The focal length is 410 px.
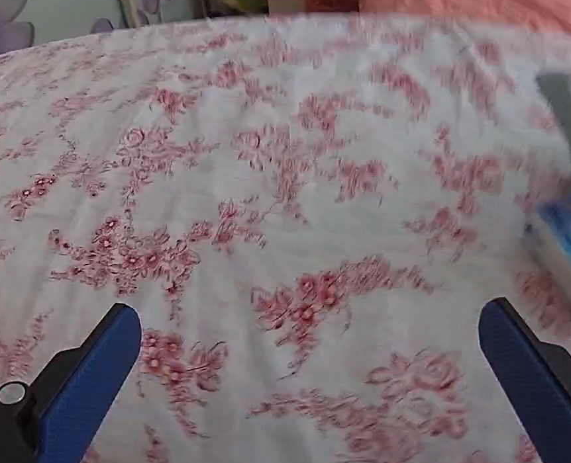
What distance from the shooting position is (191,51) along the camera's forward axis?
324 mm

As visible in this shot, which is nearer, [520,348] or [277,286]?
[520,348]

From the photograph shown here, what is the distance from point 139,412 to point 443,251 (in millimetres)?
142

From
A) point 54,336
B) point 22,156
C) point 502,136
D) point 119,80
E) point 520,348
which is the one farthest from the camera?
point 119,80

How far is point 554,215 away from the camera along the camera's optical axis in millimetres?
151

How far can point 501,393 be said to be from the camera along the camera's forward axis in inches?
5.02

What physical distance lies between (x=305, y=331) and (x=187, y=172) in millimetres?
115

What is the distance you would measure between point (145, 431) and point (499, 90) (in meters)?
0.291

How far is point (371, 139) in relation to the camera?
22.5 cm

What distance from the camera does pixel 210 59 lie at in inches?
12.19

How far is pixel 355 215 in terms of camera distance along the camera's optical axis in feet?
0.624

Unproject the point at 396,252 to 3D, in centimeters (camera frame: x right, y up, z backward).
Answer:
(4.8, -1.0, -17.4)

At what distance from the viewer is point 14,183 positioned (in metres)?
0.232

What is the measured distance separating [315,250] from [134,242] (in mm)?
88

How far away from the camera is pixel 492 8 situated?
0.989 m

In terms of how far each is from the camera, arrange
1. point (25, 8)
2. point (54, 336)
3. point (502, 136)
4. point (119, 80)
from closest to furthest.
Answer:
1. point (54, 336)
2. point (502, 136)
3. point (119, 80)
4. point (25, 8)

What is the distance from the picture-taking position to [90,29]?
1161 mm

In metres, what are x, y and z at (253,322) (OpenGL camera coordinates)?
(-0.013, -0.036, -0.160)

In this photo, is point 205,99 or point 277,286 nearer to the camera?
point 277,286

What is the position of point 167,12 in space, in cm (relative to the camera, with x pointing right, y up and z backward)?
(-56.6, 100.1, -165.2)

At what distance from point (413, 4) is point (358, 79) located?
980 millimetres

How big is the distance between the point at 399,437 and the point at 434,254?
82mm

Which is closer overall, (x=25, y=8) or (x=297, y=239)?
(x=297, y=239)
